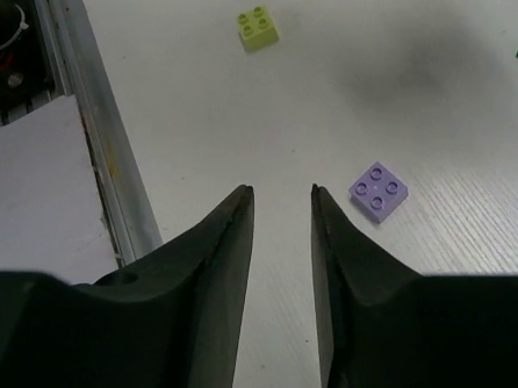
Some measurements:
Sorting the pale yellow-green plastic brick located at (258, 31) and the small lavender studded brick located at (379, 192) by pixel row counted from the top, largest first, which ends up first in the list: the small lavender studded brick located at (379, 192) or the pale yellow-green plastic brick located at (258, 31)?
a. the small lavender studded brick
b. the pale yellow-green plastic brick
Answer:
a.
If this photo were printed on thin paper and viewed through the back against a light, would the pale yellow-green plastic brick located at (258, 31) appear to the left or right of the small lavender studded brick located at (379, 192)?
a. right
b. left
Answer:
a.
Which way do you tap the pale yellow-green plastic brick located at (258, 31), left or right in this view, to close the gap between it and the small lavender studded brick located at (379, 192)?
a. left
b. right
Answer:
b.
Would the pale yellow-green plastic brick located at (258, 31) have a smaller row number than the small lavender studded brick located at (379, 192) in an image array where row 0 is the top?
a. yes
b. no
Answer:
a.
